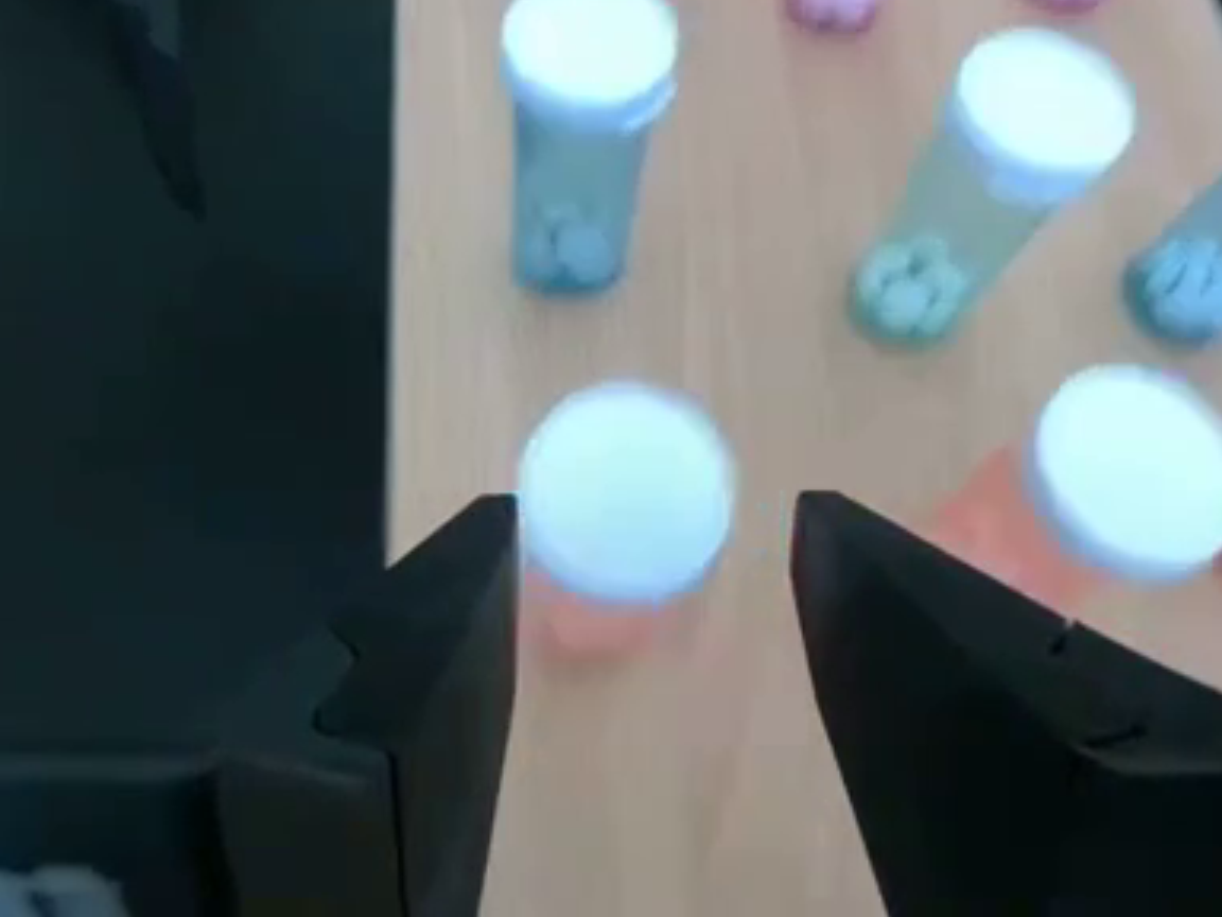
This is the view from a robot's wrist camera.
The real-world length of the medicine bottle @ (1035, 122) comes to approximately 0.064m.
Width-wise, the medicine bottle @ (1035, 122) comes in at 0.022m.
